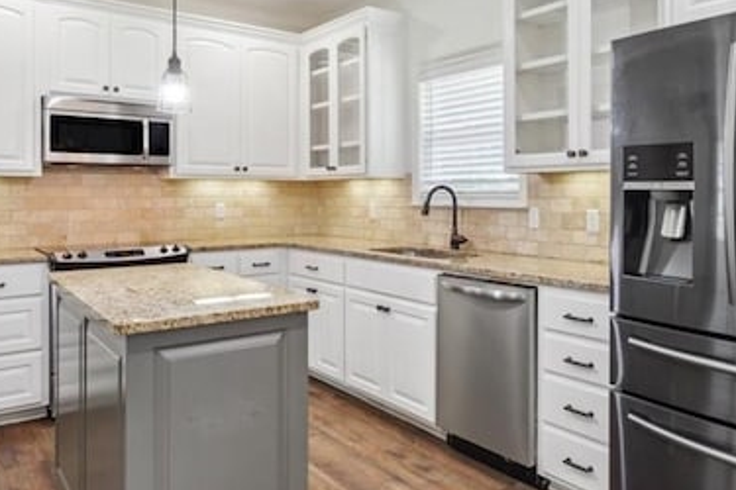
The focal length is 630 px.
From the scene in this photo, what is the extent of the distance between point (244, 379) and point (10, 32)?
295cm

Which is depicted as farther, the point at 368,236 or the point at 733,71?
the point at 368,236

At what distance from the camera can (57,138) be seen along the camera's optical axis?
3.93 metres

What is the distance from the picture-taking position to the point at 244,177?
4.71 meters

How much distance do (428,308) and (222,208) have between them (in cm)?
232

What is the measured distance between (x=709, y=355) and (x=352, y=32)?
10.5 feet

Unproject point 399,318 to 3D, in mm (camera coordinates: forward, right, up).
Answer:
(3483, 179, -391)

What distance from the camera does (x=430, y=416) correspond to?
3304 millimetres

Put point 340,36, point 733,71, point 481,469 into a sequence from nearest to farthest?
point 733,71, point 481,469, point 340,36

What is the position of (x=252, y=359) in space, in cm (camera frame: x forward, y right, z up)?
(202, -35, -35)

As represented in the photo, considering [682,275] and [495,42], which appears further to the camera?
[495,42]

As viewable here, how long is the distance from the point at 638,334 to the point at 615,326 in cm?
10

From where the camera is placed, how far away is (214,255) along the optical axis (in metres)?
4.30

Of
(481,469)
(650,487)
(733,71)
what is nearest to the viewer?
(733,71)

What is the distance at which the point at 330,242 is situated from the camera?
4636mm

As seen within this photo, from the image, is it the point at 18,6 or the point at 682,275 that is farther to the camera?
the point at 18,6

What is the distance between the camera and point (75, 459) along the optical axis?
8.08 ft

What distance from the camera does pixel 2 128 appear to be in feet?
12.4

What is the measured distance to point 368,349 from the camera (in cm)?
375

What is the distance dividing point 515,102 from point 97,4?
8.90 feet

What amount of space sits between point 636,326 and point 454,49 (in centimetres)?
238

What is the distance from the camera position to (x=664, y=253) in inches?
79.3

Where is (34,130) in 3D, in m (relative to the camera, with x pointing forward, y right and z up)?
(3.88, -1.97, 0.69)
